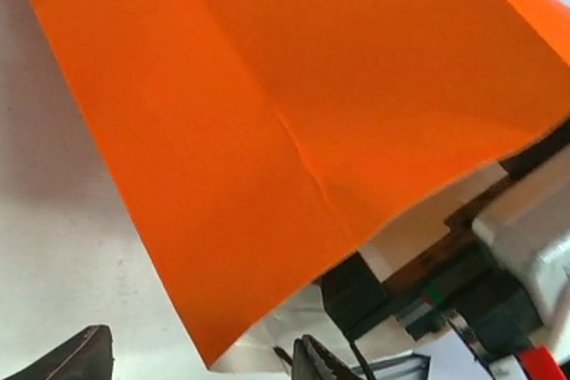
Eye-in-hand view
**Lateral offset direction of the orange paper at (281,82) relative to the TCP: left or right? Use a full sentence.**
To center on the orange paper, the arm must translate right.

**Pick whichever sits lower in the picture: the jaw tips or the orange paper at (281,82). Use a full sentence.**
The jaw tips are lower in the picture.

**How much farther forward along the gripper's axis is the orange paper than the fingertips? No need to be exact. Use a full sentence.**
The remaining forward travel before the fingers are even with the orange paper is 6 cm.

